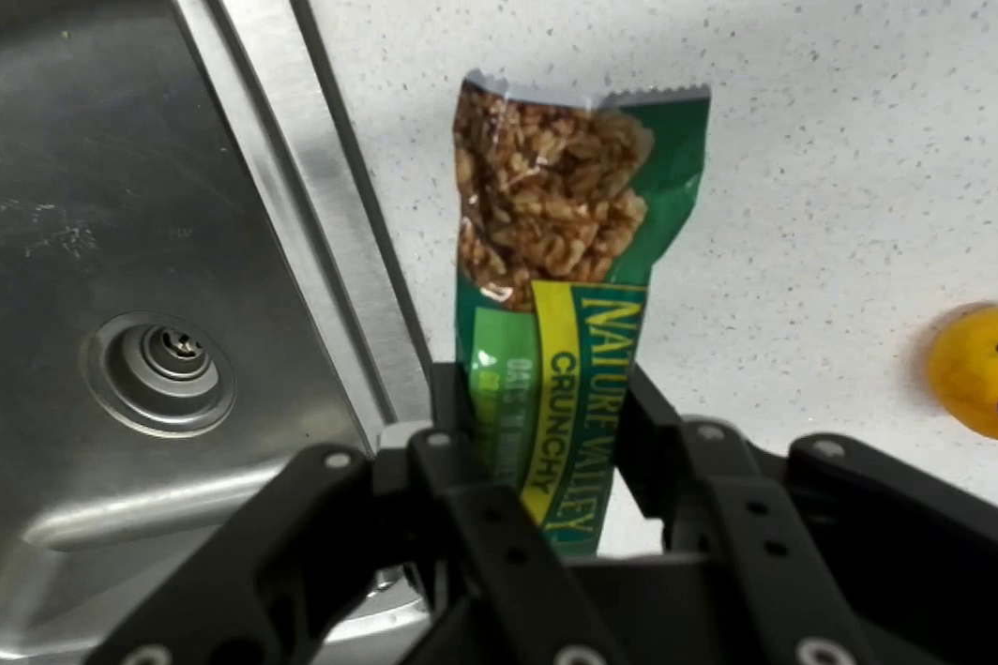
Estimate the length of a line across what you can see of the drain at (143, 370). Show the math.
True span ≈ 11.6 cm
Edges: (84, 355), (234, 393)
Span in pixels = √((234 − 84)² + (393 − 355)²) = 155 px
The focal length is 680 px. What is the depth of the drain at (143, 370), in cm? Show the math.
Depth = focal length × true span / span in pixels = 680 × 11.6 / 155 = 50.9 cm
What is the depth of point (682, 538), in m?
0.116
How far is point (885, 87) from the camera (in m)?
0.277
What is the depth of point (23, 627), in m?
0.516
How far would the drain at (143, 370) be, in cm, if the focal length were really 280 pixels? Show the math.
Depth = focal length × true span / span in pixels = 280 × 11.6 / 155 = 21.0 cm
